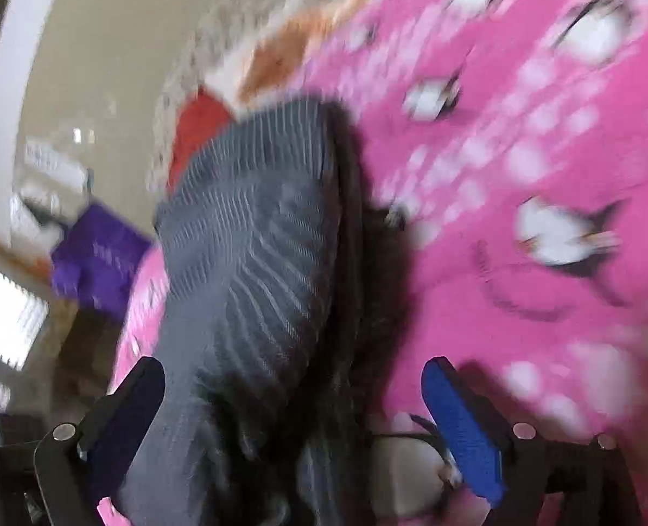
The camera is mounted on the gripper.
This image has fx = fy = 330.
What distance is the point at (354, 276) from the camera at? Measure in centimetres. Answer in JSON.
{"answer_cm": 16.6}

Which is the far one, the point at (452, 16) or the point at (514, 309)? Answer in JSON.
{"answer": "point at (452, 16)"}

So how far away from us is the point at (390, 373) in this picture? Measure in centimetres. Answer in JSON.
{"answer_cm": 14.4}

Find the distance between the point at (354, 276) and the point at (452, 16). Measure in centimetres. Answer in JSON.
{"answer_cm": 20.8}

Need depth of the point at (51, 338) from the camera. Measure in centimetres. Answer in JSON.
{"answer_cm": 175.9}

